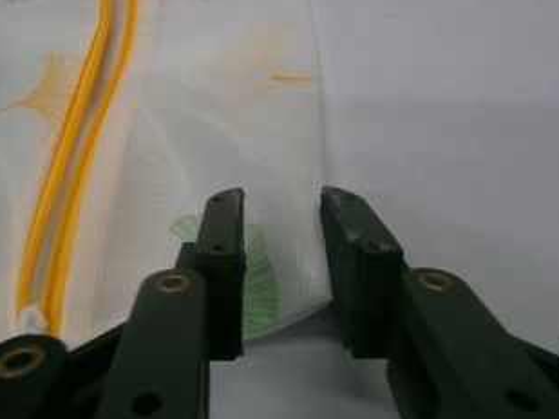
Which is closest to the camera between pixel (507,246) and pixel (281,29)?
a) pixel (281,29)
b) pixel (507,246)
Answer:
b)
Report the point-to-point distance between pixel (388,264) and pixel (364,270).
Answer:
4 mm
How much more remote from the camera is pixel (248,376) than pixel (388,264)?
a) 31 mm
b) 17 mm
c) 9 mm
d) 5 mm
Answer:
a)
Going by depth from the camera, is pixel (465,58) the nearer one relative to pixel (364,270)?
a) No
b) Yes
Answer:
a)
